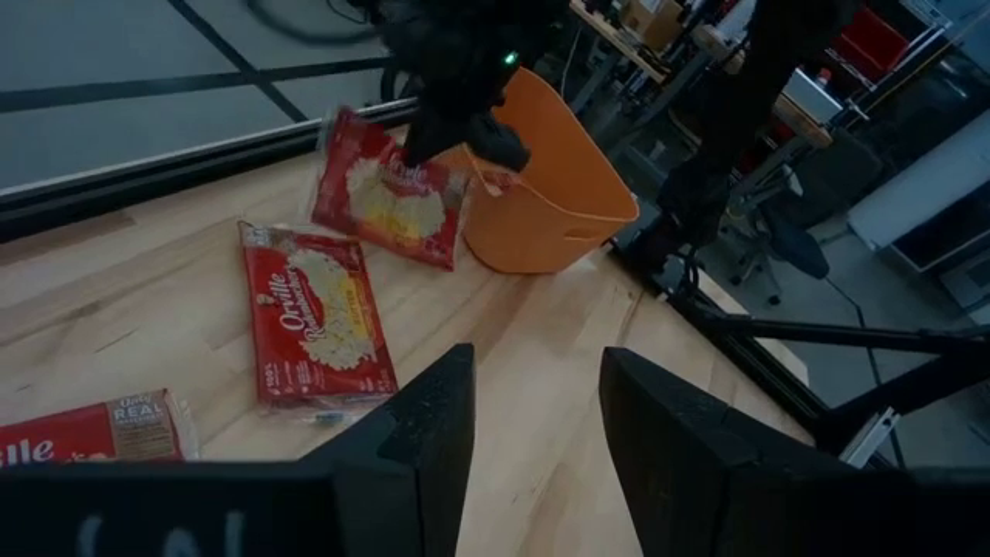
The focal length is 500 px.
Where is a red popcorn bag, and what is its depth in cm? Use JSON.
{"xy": [320, 350], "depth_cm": 35.8}
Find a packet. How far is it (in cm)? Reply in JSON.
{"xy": [390, 203], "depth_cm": 44.3}
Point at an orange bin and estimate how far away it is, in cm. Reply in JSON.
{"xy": [537, 223], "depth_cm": 50.2}
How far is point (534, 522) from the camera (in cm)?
38.9
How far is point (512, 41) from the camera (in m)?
0.377
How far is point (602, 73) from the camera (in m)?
3.310
